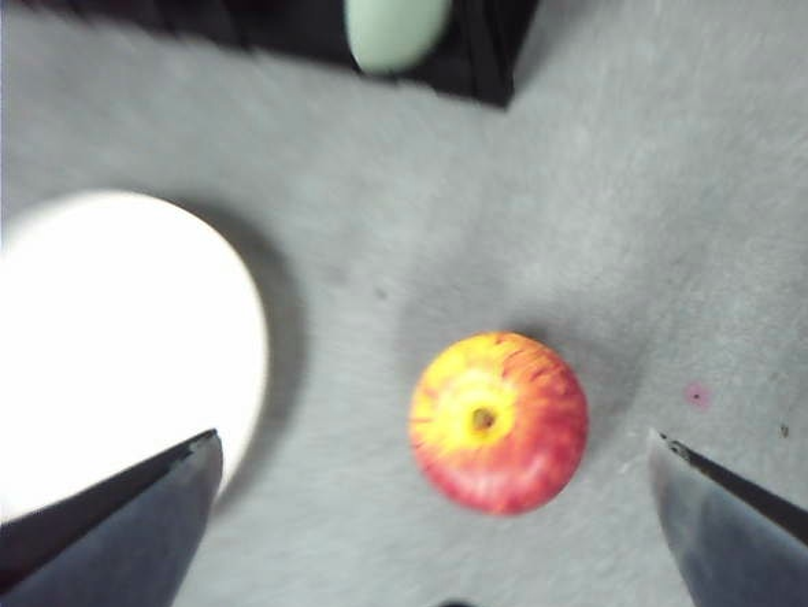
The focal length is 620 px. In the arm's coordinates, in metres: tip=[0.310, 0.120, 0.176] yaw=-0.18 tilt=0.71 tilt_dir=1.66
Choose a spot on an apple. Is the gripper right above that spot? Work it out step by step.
Apple: at (500, 422)
Where the gripper would land: (504, 477)
Gap right in the picture: about -0.002 m
Gap up in the picture: about 0.020 m
Picture right, in the arm's axes = (cos(yaw), sin(yaw)) = (cos(-0.18), sin(-0.18)) = (0.984, -0.179)
Picture up, in the arm's axes = (-sin(yaw), cos(yaw)) = (0.179, 0.984)
Move = gap right * picture right + gap up * picture up = -0.002 * (0.984, -0.179) + 0.020 * (0.179, 0.984) = (0.002, 0.020) m
Goal = tip + move = (0.310, 0.120) + (0.002, 0.020) = (0.312, 0.140) m
Length of the move = sqrt(0.002^2 + 0.020^2) = 0.02010 m
Lined up (within 0.02 m)? 0.02010 >= 0.02, so no
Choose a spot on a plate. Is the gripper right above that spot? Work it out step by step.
Plate: at (117, 343)
Where the gripper would land: (504, 477)
Gap right in the picture: about -0.218 m
Gap up in the picture: about 0.075 m
Picture right, in the arm's axes = (cos(yaw), sin(yaw)) = (cos(-0.18), sin(-0.18)) = (0.984, -0.179)
Picture up, in the arm's axes = (-sin(yaw), cos(yaw)) = (0.179, 0.984)
Move = gap right * picture right + gap up * picture up = -0.218 * (0.984, -0.179) + 0.075 * (0.179, 0.984) = (-0.201, 0.113) m
Goal = tip + move = (0.310, 0.120) + (-0.201, 0.113) = (0.109, 0.233) m
Length of the move = sqrt((-0.201)^2 + 0.113^2) = 0.231 m
Lined up (within 0.02 m)? 0.231 >= 0.02, so no
